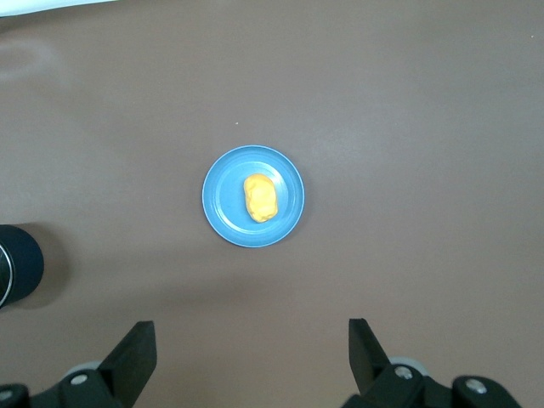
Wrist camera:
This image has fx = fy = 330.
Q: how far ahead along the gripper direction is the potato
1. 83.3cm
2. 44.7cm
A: 2
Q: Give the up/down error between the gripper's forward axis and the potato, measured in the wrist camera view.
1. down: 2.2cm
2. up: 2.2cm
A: 2
